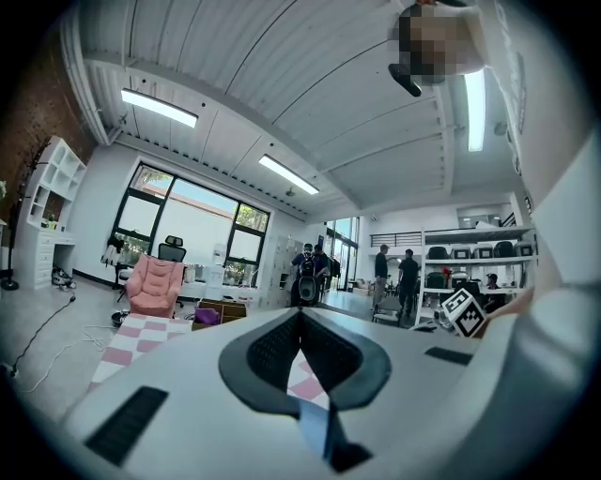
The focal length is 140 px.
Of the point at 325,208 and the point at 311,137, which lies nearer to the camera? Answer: the point at 311,137
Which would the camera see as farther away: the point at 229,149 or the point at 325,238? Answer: the point at 325,238
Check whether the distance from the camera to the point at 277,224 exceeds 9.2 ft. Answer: yes
